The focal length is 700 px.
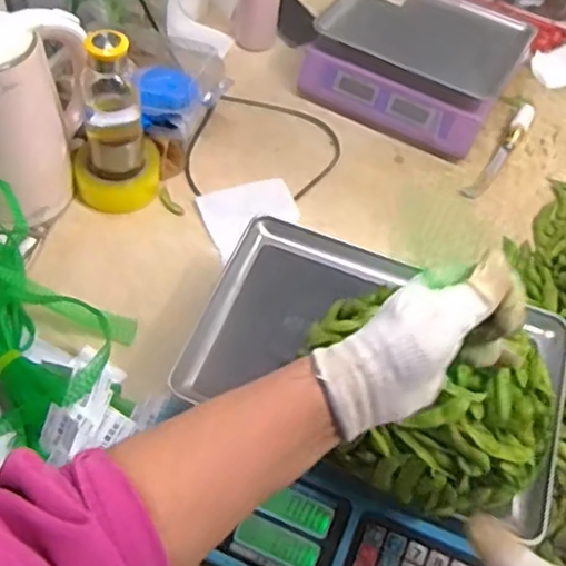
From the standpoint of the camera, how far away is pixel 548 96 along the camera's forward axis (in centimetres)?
113.7

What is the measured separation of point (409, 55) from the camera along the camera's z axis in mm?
1016

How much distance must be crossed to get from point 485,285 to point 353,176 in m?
0.571

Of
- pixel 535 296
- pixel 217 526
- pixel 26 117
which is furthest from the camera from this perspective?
pixel 535 296

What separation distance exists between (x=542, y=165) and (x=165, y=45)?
0.593 metres

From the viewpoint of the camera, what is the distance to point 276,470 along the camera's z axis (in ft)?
1.366

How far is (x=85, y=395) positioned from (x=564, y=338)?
46.7cm

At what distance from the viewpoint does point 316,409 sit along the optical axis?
41.2cm

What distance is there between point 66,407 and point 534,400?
1.354ft

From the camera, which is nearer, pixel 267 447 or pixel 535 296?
pixel 267 447

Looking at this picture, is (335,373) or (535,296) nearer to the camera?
(335,373)

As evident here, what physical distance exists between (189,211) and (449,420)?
1.593 feet

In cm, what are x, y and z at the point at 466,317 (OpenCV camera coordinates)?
(10.7, 2.0, 42.7)

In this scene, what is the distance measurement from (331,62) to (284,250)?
0.404 m

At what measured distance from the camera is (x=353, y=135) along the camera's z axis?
40.36 inches

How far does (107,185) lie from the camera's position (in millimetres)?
899

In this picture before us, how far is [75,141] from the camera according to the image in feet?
2.925

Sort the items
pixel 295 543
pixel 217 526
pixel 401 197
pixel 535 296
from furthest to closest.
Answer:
1. pixel 401 197
2. pixel 535 296
3. pixel 295 543
4. pixel 217 526

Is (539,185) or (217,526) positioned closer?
(217,526)

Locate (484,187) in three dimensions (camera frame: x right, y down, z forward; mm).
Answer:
(279, -135, 1000)

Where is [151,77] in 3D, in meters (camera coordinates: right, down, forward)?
(-0.179, -0.280, 0.924)

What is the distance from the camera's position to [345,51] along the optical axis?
1.032m

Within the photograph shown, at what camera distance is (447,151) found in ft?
3.272
